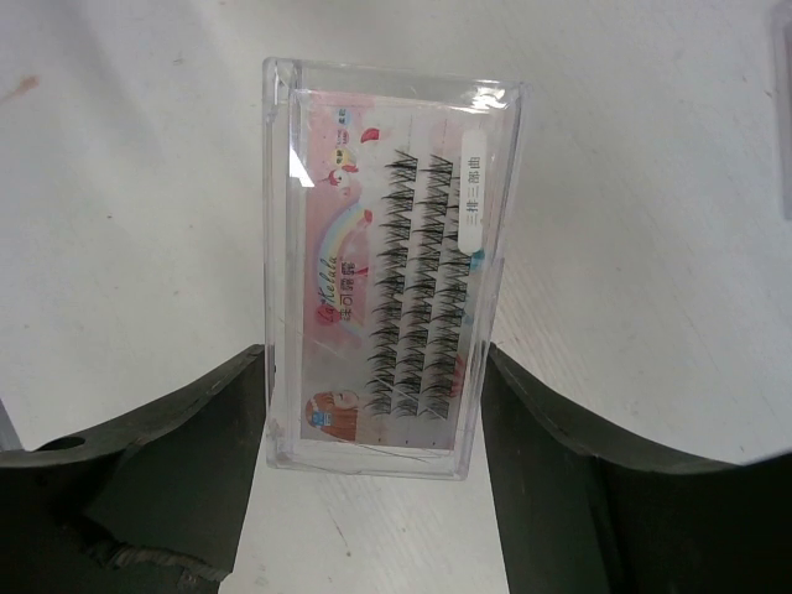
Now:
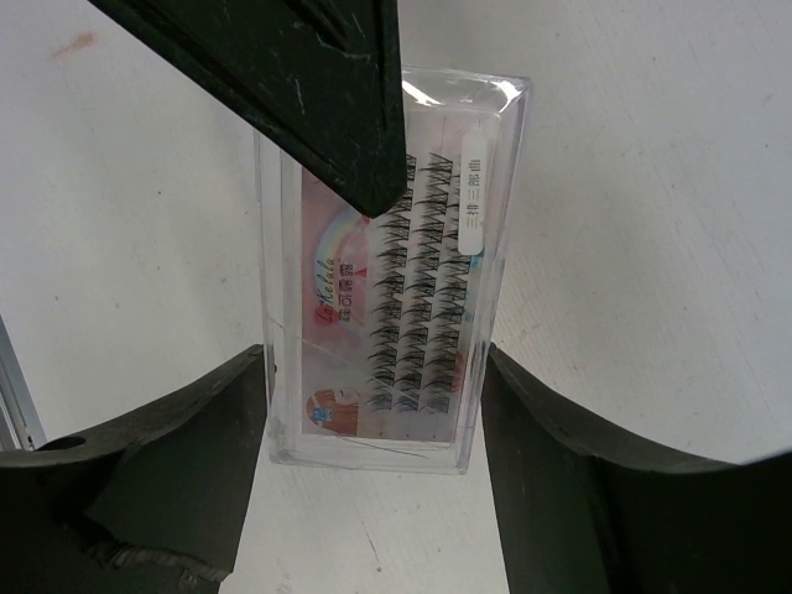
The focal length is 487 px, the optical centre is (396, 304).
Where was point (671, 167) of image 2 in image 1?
[590, 133]
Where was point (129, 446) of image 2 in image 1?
on the gripper
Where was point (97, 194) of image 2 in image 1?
[53, 226]
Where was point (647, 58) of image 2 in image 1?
[555, 31]
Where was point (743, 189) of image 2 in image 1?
[663, 146]
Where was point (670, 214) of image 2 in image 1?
[593, 179]
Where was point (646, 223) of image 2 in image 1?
[571, 190]
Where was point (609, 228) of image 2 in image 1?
[535, 199]
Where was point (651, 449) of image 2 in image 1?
on the gripper
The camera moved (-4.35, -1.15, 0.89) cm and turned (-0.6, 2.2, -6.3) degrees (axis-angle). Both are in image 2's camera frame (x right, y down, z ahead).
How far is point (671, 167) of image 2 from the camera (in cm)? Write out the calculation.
Same point in image 1: (590, 133)
Lens distortion: small
Without the rotation = (590, 133) rotated by (0.6, -2.2, 6.3) degrees = (587, 151)
Disparity in x = 587 - 671 = -84 px
Pixels from centre = 587 - 396 = 191 px
Depth = (focal length * move right - pixels from centre * move ahead) / disparity = (487 * (-4.35) - 191 * 0.89) / (-84) = (-2118.45 - 169.99) / (-84) = -2288.44 / (-84) = 27.2 cm
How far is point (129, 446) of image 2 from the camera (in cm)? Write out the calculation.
Same point in image 1: it moves with the camera, so can't triangulate
Estimated depth ~ 7.4 cm
